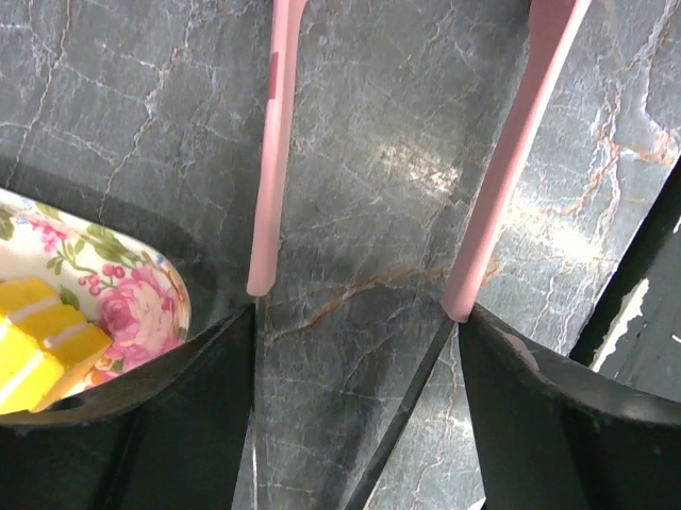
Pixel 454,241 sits 0.151 m from the camera.
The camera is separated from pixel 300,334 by 0.155 m.
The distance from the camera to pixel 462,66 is 0.145 m.
